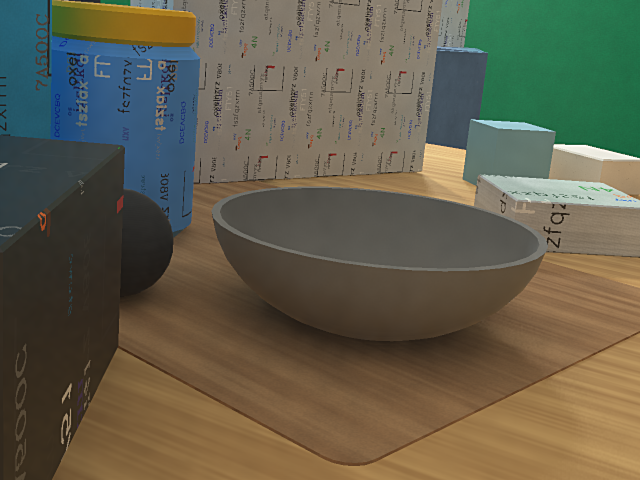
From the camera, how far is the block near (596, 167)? 0.621m
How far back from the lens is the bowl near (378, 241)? 0.371m
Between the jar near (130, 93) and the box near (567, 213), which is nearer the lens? The jar
